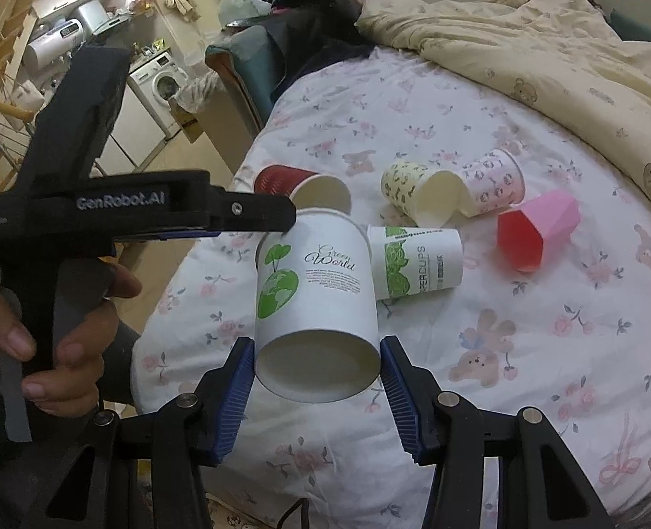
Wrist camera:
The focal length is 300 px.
**Question:** Which is at a greater distance from the camera, the point at x=331, y=368 or the point at x=430, y=312?
**Answer:** the point at x=430, y=312

**Question:** camera to the white Green World cup at pixel x=315, y=285 distance pls
Answer in metres.
**Answer:** 0.107 meters

**Question:** For the log: distance between the white Green World cup at pixel x=315, y=285 and the point at x=430, y=312, in metres?
**Answer:** 0.186 meters

